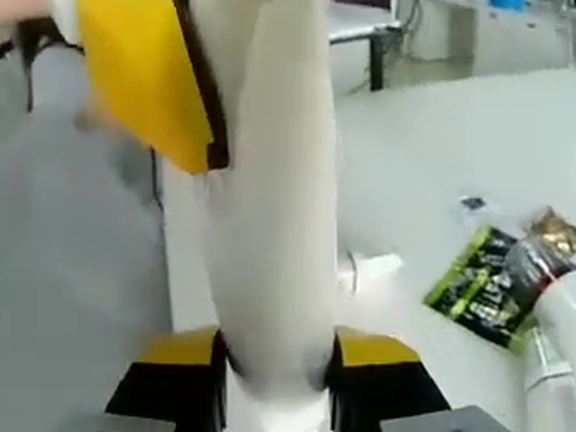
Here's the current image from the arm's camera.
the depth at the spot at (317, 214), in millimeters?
76 mm
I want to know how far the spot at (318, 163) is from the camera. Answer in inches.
2.8 in
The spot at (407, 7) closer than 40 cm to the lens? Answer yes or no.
no
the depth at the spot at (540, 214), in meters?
0.324 m
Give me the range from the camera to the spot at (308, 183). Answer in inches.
2.8 in
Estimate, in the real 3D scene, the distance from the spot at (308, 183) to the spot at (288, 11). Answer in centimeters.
3.4 cm
